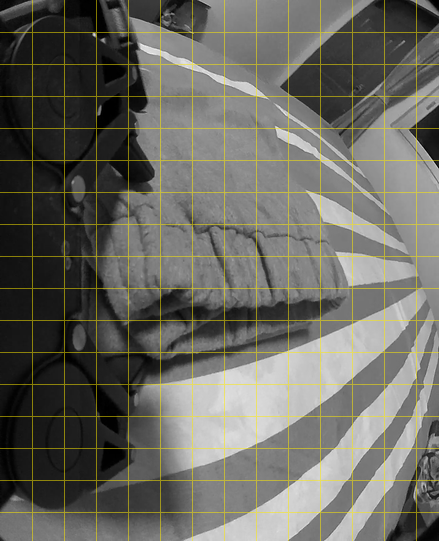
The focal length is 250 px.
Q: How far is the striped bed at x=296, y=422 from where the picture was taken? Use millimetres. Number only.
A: 154
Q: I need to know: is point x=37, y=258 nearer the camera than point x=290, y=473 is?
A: Yes
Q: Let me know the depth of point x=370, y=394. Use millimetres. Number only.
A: 221
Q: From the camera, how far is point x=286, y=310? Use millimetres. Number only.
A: 152
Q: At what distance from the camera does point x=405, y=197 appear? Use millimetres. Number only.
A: 1336
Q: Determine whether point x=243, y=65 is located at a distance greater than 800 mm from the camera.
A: Yes
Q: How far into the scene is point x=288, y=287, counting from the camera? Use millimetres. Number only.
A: 129
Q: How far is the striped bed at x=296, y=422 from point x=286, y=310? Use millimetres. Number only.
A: 91
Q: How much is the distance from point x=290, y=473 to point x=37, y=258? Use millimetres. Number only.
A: 199
